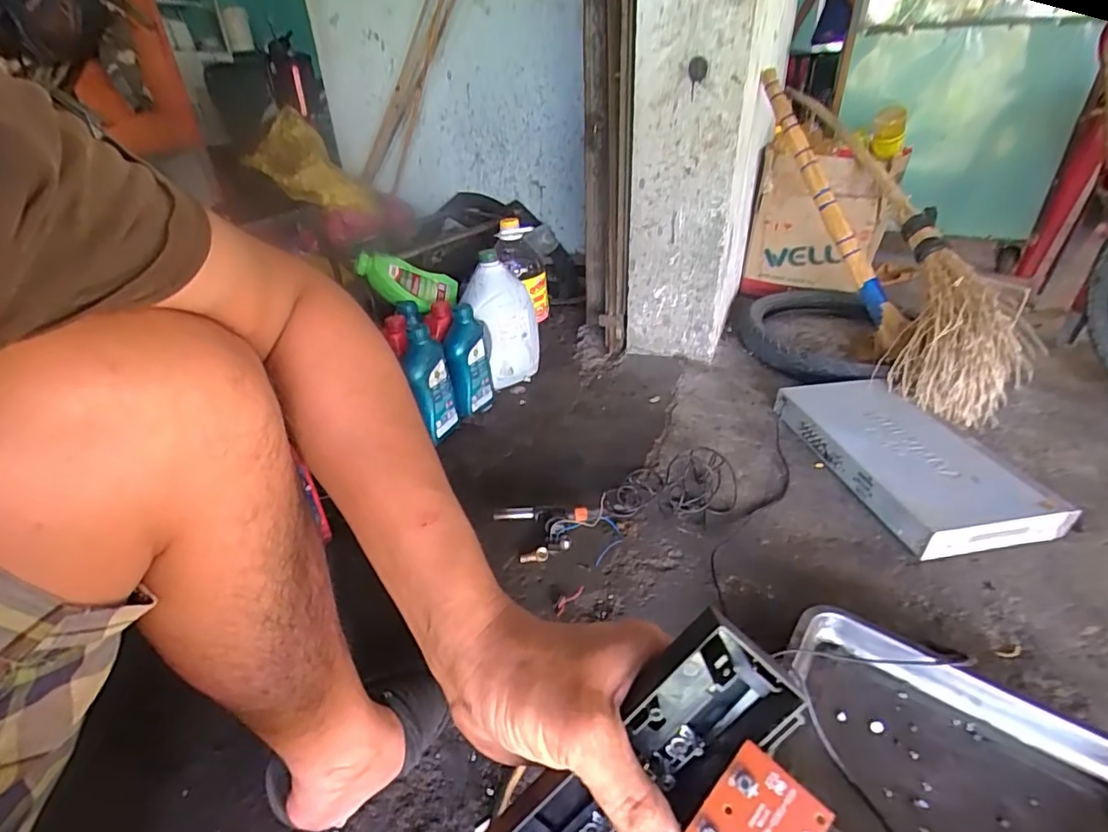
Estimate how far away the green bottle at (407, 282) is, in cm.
124.4
